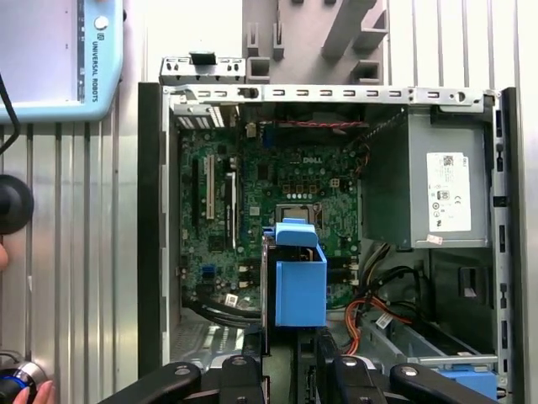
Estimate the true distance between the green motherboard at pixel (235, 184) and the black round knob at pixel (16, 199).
~31.5 centimetres.
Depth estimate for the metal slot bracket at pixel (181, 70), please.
~34.3 centimetres.
